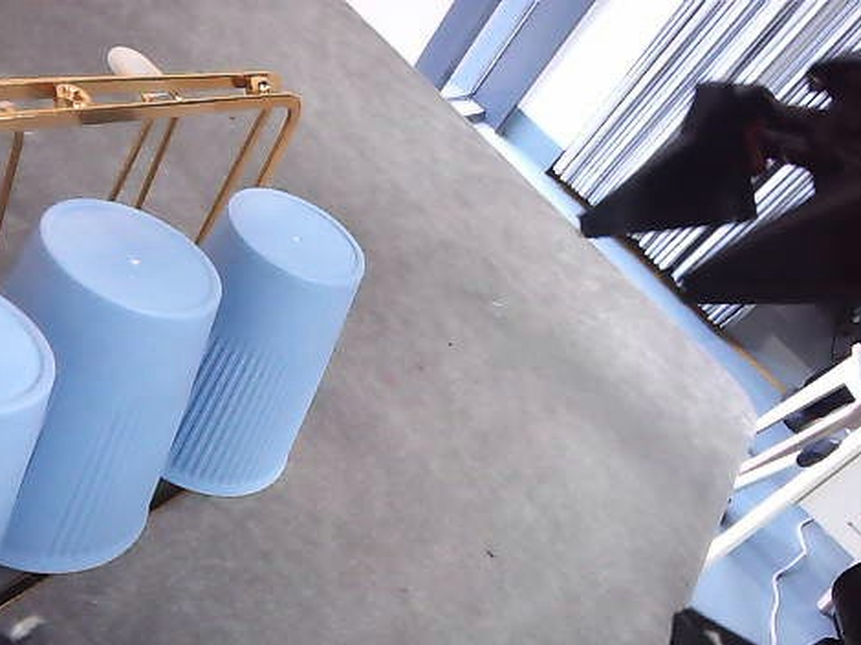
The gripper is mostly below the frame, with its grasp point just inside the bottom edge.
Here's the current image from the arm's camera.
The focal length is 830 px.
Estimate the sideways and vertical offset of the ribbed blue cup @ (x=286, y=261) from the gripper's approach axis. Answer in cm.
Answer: It's 2.7 centimetres left and 2.7 centimetres up in the gripper's frame.
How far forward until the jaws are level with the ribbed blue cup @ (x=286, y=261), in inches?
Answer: It's 7.7 inches.
